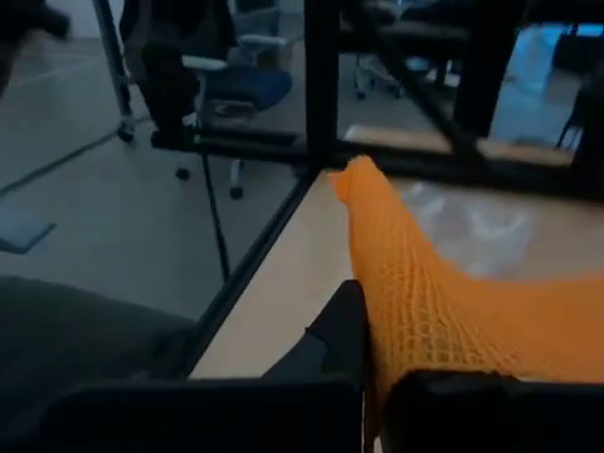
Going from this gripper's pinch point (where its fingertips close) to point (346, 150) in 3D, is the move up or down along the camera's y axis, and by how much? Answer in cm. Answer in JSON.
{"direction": "up", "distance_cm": 13.3}

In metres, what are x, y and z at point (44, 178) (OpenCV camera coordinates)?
(-1.428, -0.269, 2.337)

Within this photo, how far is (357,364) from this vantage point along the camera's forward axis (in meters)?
0.065

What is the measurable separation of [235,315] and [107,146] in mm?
2691

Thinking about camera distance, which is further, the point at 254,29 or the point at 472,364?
the point at 254,29

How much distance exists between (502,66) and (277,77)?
1450mm

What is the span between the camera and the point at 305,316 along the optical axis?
1.164ft

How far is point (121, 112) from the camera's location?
286.9cm

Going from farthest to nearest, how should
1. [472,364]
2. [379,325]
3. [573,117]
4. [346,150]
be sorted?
[346,150]
[573,117]
[379,325]
[472,364]

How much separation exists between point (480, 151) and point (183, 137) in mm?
439

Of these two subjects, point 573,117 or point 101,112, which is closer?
point 573,117

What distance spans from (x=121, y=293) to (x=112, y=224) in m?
0.510

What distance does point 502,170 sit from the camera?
1.725 ft

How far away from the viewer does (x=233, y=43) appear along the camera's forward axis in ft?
7.120

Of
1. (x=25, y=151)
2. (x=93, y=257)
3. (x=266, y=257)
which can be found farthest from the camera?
(x=25, y=151)

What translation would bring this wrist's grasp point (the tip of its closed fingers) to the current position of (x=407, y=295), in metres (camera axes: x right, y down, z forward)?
(0.006, -0.004, -0.021)

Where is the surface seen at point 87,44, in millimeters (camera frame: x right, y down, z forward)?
(-2422, -2058, 4731)

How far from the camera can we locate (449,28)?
845mm

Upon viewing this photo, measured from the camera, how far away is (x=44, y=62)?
14.613ft

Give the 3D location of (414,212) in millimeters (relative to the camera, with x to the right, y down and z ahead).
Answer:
(136, -17, 486)

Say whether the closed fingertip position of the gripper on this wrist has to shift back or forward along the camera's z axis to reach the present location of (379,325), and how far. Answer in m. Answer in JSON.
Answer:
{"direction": "back", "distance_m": 0.026}

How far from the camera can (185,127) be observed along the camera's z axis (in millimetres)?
648

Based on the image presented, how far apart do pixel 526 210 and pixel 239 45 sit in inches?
84.40

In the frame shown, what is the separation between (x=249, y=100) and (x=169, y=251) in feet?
2.600

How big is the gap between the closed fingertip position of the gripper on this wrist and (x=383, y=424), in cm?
3.4

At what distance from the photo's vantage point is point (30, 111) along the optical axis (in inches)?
128.78

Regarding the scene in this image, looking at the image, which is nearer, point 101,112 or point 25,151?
point 25,151
